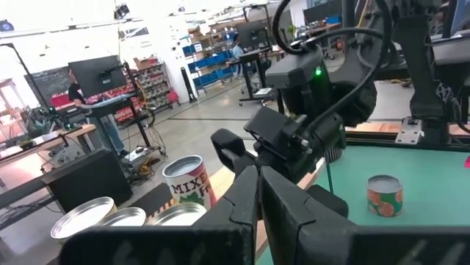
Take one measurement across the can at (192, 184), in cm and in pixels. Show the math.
Actual span ≈ 5.9 cm
Endpoints: (171, 191), (208, 179)
Span in the image = √((208 - 171)² + (191 - 179)²) = 39 px
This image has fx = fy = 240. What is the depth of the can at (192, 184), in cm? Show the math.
Depth = focal length × actual span / span in the image = 240 × 5.9 / 39 = 36.3 cm
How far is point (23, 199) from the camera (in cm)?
269.0
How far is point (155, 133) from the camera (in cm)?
406.4
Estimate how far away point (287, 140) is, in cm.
23.5
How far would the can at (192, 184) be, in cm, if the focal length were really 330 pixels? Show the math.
Depth = focal length × actual span / span in the image = 330 × 5.9 / 39 = 49.9 cm
